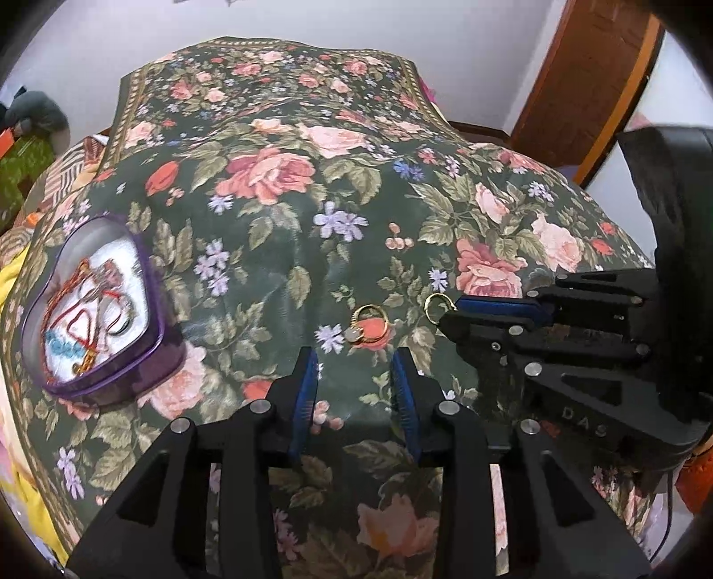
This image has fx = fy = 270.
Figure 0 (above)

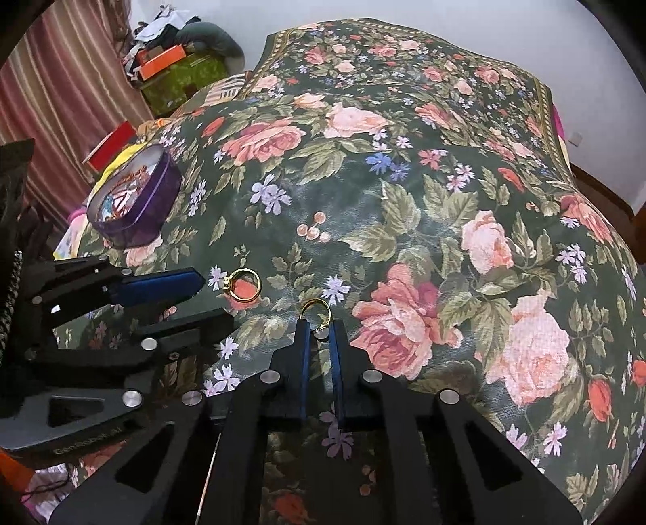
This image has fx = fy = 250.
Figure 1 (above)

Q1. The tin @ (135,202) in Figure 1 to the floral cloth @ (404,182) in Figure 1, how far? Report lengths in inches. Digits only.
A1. 7.2

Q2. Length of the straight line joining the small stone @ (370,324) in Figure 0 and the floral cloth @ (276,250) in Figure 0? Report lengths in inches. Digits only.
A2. 2.4

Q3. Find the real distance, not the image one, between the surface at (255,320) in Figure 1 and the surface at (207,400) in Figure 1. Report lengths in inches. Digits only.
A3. 2.5

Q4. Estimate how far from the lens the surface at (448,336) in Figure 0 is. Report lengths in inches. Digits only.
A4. 5.6

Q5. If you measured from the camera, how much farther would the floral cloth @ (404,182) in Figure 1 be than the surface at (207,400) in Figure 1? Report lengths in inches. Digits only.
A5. 2.5

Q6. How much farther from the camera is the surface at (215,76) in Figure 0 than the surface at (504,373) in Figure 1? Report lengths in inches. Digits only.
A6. 11.8

